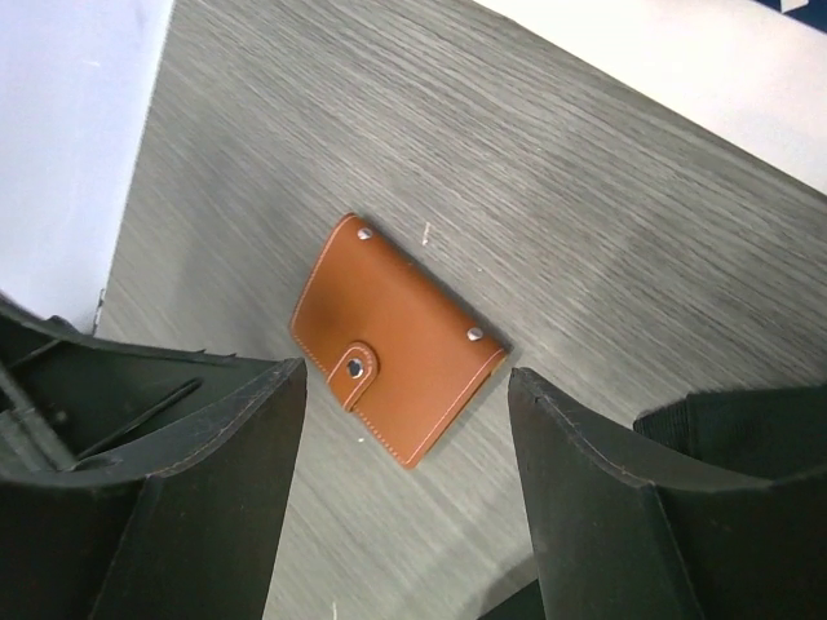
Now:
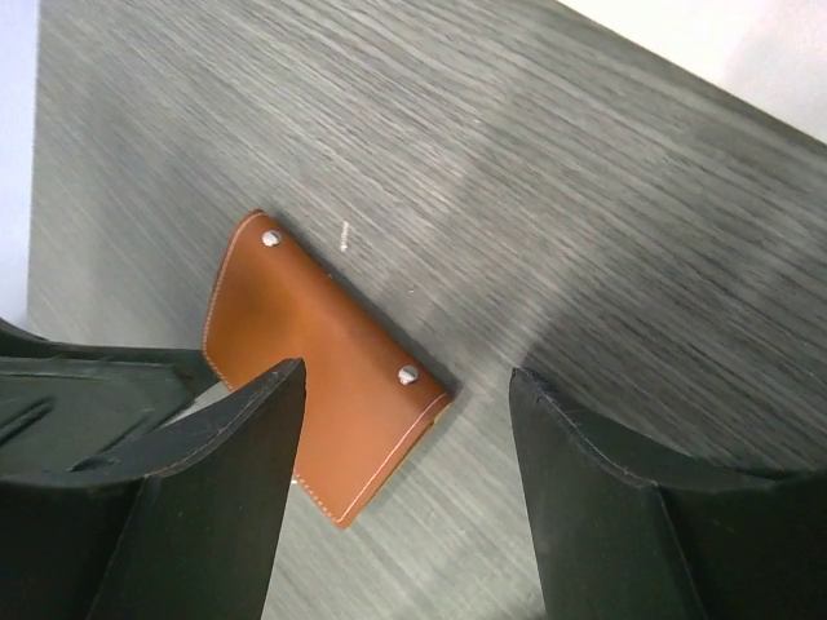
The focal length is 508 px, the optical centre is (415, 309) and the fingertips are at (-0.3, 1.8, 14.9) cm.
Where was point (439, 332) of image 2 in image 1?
[500, 304]
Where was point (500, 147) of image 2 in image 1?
[556, 168]
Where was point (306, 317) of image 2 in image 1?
[388, 295]
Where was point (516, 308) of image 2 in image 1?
[563, 283]
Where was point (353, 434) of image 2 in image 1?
[424, 386]
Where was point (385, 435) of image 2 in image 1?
[449, 387]
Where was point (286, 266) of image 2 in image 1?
[374, 256]
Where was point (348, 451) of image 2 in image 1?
[419, 400]
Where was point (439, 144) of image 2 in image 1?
[509, 164]
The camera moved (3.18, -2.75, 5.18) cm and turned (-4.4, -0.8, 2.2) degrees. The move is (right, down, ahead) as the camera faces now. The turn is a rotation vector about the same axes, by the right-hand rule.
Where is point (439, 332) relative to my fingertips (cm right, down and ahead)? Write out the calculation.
Same point in image 1: (500, 304)
Lens distortion: small
Without the rotation = (500, 304) rotated by (4.4, 0.8, -2.2) degrees = (507, 261)
Parallax in y = 261 - 332 = -71 px
Pixels from centre = 261 - 309 = -48 px
Depth = (focal length * move down - pixels from centre * move ahead) / parallax = (508 * (-2.75) - (-48) * 5.18) / (-71) = (-1397 - (-248.64)) / (-71) = -1148.36 / (-71) = 16.2 cm
Right of the camera = (x - centre x) * depth / focal length = (439 - 415) * 16.2 / 508 = 0.8 cm
Down from the camera = (y - centre y) * depth / focal length = (332 - 309) * 16.2 / 508 = 0.7 cm
From the fingertips = (right, down, depth) - fingertips = (0.8, 0.7, 16.2) - (-0.3, 1.8, 14.9) = (1.1, -1.1, 1.3) cm
Between the fingers? no
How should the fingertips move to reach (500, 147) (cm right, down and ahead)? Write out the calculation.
Same point in image 1: (556, 168)
Lens distortion: small
Without the rotation = (556, 168) rotated by (4.4, 0.8, -2.2) degrees = (561, 119)
Parallax in x = 561 - 500 = 61 px
Pixels from centre = 561 - 415 = 146 px
Depth = (focal length * move right - pixels from centre * move ahead) / parallax = (508 * 3.18 - 146 * 5.18) / 61 = (1615.44 - 756.28) / 61 = 859.16 / 61 = 14.1 cm
Right of the camera = (x - centre x) * depth / focal length = (500 - 415) * 14.1 / 508 = 2.4 cm
Down from the camera = (y - centre y) * depth / focal length = (147 - 309) * 14.1 / 508 = -4.5 cm
From the fingertips = (right, down, depth) - fingertips = (2.4, -4.5, 14.1) - (-0.3, 1.8, 14.9) = (2.7, -6.3, -0.8) cm
Between the fingers? no
